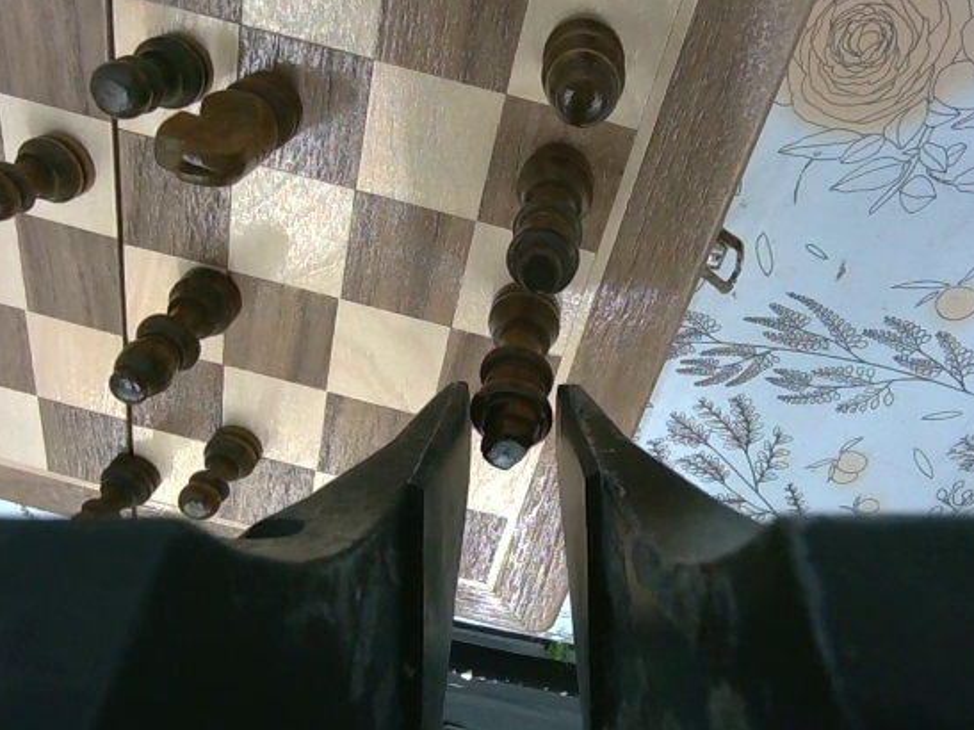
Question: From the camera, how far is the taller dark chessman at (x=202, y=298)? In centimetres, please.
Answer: About 17.2 centimetres from the camera.

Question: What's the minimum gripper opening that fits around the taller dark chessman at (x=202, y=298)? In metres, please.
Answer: Looks like 0.014 metres.

